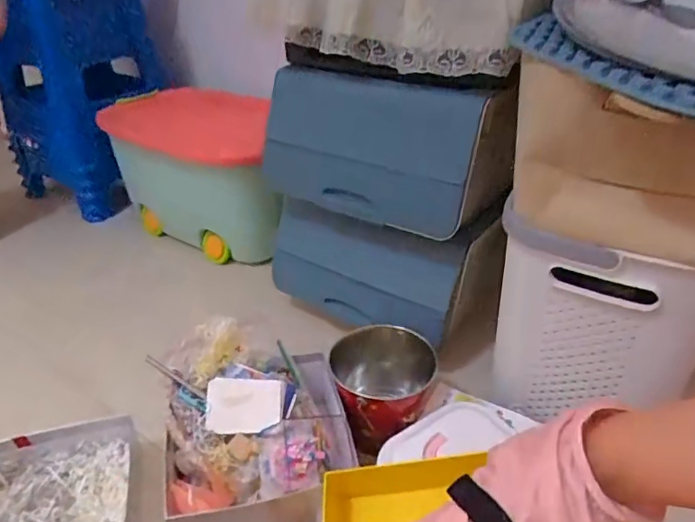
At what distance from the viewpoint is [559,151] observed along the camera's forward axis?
592 millimetres

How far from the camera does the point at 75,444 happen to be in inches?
28.77

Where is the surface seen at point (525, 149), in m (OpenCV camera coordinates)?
(0.203, -0.127, 0.598)

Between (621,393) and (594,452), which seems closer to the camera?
(594,452)

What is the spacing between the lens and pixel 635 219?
58.8 centimetres

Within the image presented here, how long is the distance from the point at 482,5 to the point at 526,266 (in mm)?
389

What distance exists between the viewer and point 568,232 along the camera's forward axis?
24.02 inches

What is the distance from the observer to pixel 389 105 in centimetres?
78.2

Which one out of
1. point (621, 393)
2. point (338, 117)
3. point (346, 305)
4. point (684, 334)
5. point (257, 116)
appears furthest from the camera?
point (257, 116)

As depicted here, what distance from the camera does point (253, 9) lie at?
0.844 m

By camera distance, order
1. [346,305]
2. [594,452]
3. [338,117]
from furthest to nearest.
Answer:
1. [346,305]
2. [338,117]
3. [594,452]

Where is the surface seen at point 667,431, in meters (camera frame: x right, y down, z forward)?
(0.206, 0.110, 0.338)

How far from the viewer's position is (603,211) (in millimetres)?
601

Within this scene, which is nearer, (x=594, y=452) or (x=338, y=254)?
(x=594, y=452)

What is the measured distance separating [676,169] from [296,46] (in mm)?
579

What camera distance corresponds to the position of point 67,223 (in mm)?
1399

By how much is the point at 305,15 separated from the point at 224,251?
566mm

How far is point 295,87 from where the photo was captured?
0.850 m

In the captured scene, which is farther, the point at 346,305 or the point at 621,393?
the point at 346,305

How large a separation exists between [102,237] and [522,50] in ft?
3.848

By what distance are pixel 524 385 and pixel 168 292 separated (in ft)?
3.465

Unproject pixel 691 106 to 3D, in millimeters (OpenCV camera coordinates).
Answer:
(296, -133, 453)

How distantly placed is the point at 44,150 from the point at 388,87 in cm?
107.0
